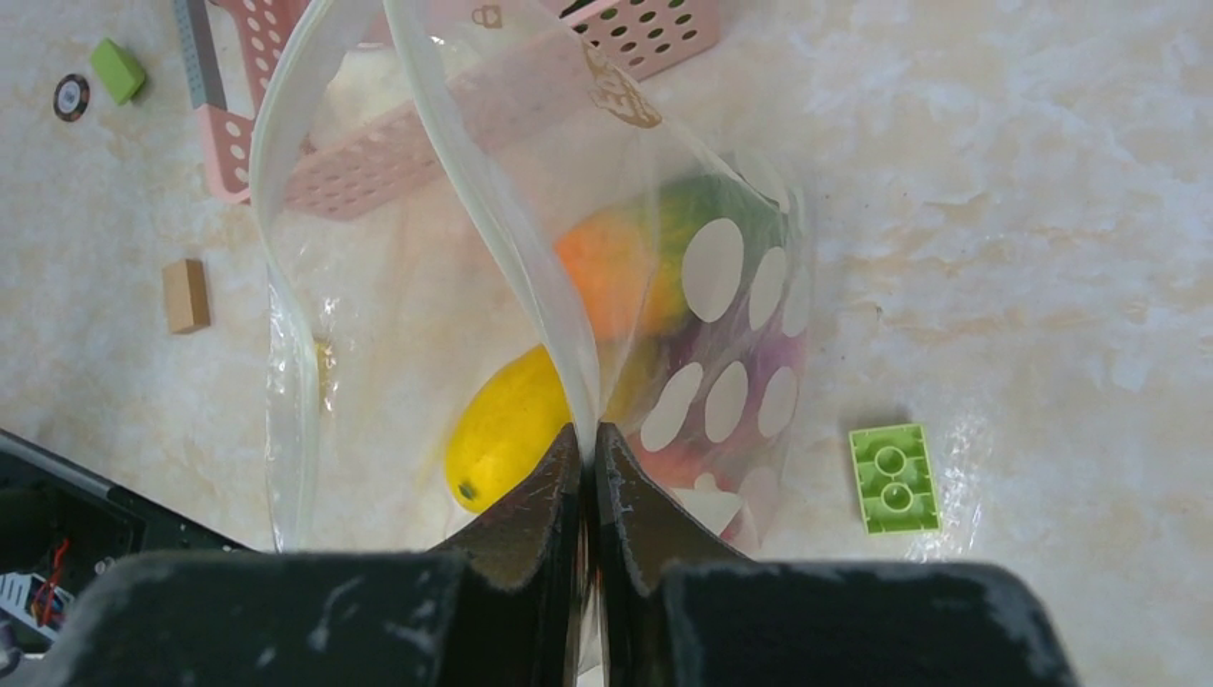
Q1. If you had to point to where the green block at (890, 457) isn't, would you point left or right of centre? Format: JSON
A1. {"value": "left"}

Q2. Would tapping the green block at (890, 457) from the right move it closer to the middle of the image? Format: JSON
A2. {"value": "yes"}

